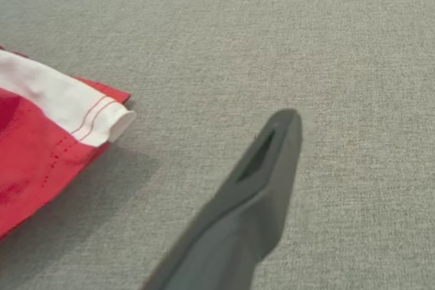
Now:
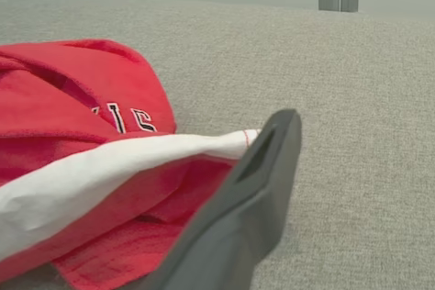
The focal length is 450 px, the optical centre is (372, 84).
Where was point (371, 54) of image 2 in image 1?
out of view
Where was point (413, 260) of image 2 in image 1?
[409, 207]
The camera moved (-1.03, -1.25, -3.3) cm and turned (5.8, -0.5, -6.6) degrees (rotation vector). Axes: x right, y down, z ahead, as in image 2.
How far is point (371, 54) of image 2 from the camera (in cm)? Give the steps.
Same point in image 1: out of view, so can't triangulate
Estimated depth ≈ 39.6 cm
